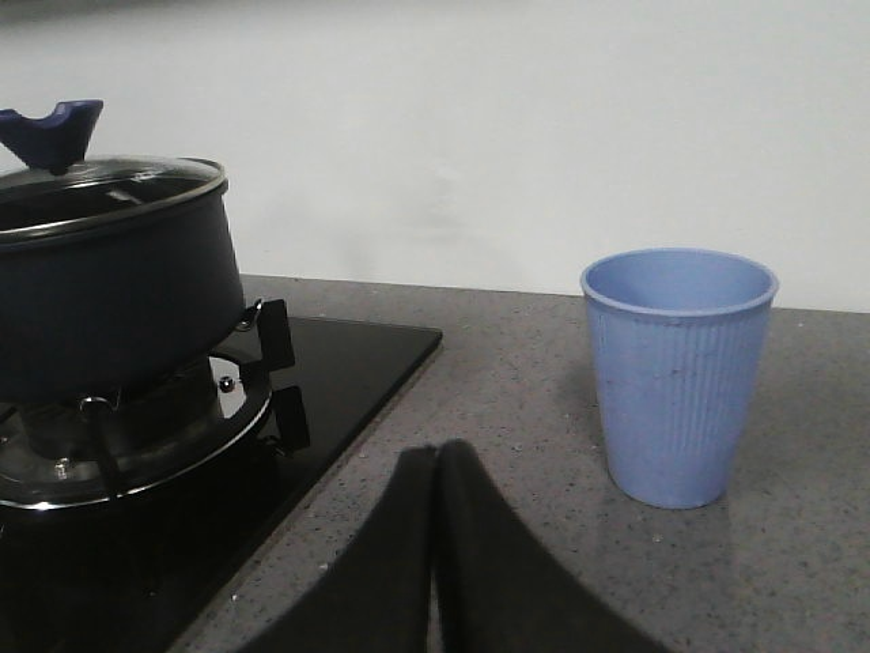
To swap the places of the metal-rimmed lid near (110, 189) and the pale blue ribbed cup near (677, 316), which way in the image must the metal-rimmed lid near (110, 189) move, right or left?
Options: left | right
right
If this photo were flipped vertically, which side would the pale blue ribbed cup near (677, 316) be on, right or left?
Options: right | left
right
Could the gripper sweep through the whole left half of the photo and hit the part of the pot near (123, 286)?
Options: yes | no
yes
